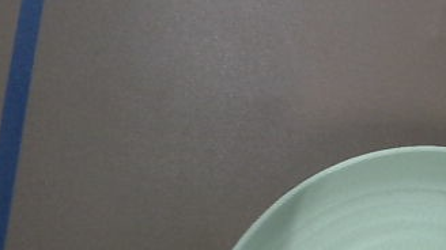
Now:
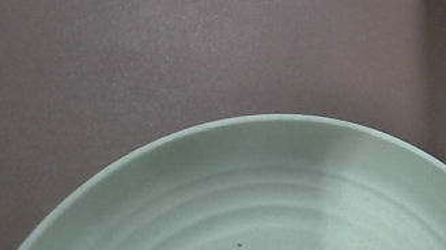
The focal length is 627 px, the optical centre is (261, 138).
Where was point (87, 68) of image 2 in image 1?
[247, 114]
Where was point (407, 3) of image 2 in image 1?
out of view
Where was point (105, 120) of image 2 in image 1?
[264, 156]
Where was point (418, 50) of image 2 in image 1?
out of view
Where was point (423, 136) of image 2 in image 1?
out of view
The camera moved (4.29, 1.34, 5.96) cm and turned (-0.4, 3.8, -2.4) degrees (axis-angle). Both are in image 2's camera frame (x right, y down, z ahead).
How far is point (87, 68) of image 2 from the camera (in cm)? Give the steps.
Match in image 1: (247, 114)
Lens distortion: small
Corrected for the turn = (247, 114) rotated by (0.4, -3.8, 2.4) degrees = (206, 108)
Parallax in x = 206 − 87 = 119 px
Pixels from centre = 206 − 261 = -55 px
Depth = (focal length × move right − pixels from centre × move ahead) / parallax = (627 × 4.29 − (-55) × 5.96) / 119 = (2689.83 − (-327.8)) / 119 = 3017.63 / 119 = 25.4 cm
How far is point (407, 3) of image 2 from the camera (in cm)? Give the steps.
Match in image 1: out of view, so can't triangulate
Depth by eye ≈ 29.9 cm
